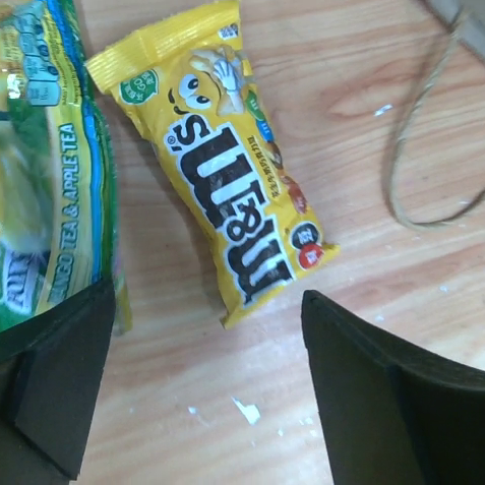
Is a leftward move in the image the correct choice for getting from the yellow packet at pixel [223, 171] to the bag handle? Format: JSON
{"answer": "no"}
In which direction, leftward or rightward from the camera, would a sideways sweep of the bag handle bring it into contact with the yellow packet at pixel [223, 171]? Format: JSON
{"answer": "leftward"}
